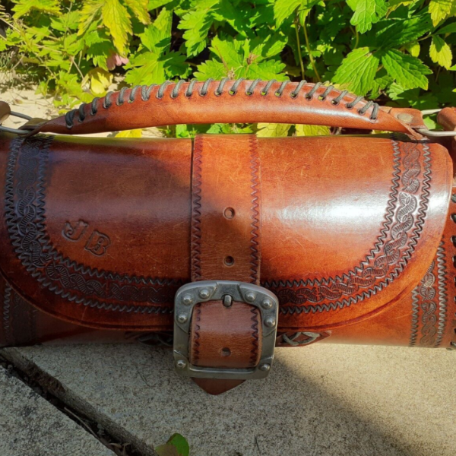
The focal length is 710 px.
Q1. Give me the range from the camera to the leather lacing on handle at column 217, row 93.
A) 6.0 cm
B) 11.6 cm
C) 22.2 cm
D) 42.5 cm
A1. D) 42.5 cm

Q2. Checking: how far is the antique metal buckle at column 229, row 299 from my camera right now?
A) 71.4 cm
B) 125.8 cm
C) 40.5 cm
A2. C) 40.5 cm

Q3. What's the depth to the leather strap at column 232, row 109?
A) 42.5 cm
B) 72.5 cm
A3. A) 42.5 cm

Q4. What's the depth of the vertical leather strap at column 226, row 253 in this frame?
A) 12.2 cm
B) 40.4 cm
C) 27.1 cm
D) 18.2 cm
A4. B) 40.4 cm

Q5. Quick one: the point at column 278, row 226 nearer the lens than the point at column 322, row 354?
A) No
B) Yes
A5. B) Yes

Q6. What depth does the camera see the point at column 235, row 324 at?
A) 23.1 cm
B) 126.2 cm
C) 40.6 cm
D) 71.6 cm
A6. C) 40.6 cm

